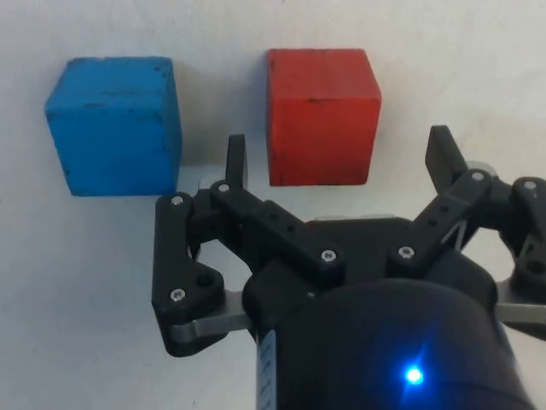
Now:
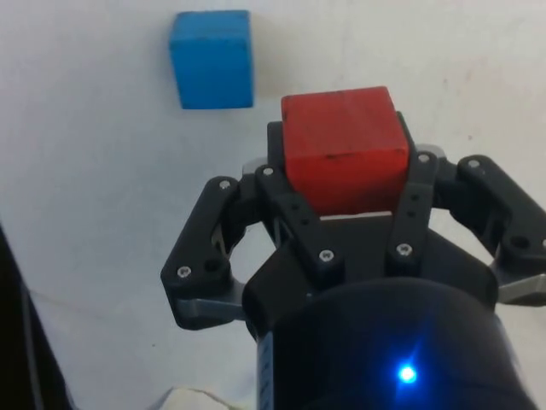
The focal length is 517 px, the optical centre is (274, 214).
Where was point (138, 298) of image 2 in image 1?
[49, 387]
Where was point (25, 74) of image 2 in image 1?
out of view
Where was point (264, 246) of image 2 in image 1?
hidden
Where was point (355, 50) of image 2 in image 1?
hidden
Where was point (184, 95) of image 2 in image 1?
[73, 179]
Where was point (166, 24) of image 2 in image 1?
[53, 73]
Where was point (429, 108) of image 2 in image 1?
[408, 178]
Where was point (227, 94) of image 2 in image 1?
[137, 177]
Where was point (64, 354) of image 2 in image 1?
out of view
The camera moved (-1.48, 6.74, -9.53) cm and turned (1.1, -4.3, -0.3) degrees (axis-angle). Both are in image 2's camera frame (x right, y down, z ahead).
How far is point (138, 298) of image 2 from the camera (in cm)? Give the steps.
In image 1: (49, 387)
Lens distortion: small
Without the rotation = (49, 387) rotated by (-1.1, 4.3, 0.3) degrees = (92, 392)
Shift in y = 392 - 298 = 94 px
Pixels from centre = 392 - 214 = 178 px
Depth = (focal length * move down - pixels from centre * move ahead) / shift = (517 * 6.74 - 178 * (-9.53)) / 94 = (3484.58 - (-1696.34)) / 94 = 5180.92 / 94 = 55.1 cm
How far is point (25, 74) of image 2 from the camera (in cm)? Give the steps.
In image 1: out of view, so can't triangulate
Depth by eye: about 39.4 cm
